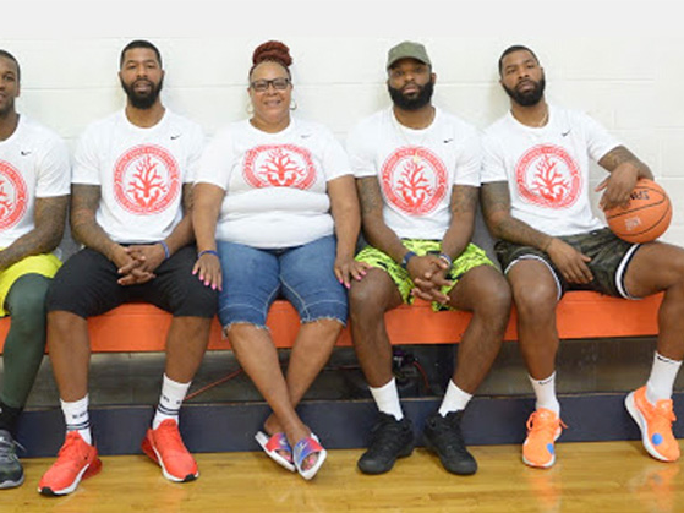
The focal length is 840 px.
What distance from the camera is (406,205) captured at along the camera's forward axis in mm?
3082

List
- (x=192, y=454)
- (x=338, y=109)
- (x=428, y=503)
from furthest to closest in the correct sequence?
(x=338, y=109) > (x=192, y=454) > (x=428, y=503)

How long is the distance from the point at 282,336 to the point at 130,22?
1.40 metres

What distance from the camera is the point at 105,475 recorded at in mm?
2606

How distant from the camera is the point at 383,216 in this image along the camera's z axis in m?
3.08

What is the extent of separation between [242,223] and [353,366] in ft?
2.69

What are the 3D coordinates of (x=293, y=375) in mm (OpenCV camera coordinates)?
(-158, 381, 2695)

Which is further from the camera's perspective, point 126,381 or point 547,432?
point 126,381

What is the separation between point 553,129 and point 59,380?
1.99 meters

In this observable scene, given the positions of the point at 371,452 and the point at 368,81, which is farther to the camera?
the point at 368,81

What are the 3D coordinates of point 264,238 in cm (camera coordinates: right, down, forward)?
(-27, -6, 288)

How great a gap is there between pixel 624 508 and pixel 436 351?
1.09 meters

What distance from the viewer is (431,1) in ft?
11.0

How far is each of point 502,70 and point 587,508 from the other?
1655 mm

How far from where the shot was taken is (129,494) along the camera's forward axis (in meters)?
2.46

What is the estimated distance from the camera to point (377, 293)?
2.71 meters

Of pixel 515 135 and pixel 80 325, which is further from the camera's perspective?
pixel 515 135

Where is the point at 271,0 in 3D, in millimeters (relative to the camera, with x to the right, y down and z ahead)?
(-278, -1000, 3274)

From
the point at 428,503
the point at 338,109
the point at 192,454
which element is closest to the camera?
the point at 428,503

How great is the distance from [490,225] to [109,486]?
1.61 meters

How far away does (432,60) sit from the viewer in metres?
3.37

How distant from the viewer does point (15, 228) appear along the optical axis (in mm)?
2956

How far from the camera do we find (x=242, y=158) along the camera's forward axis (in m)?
2.94
